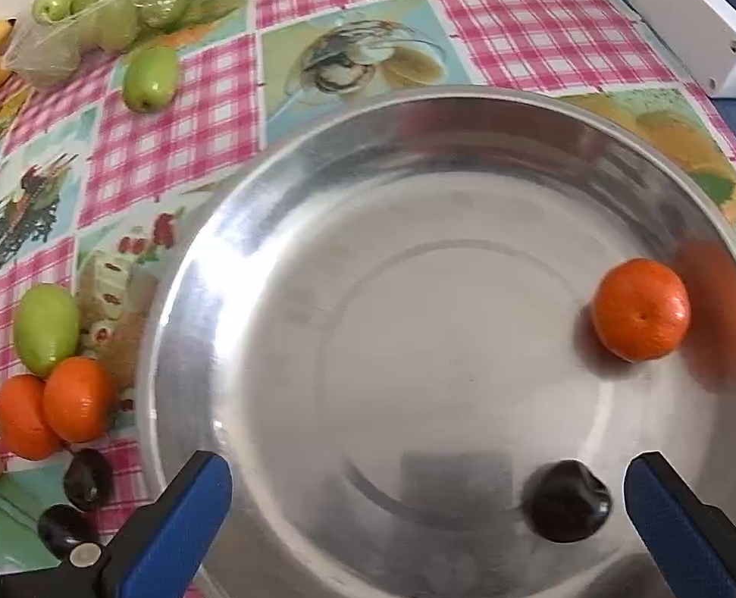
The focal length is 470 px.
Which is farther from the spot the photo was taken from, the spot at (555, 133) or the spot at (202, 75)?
the spot at (202, 75)
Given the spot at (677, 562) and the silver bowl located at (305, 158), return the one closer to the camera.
the spot at (677, 562)
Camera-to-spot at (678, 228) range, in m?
about 0.15 meters
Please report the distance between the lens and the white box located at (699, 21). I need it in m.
about 0.19 meters
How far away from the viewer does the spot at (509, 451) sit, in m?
about 0.15 meters
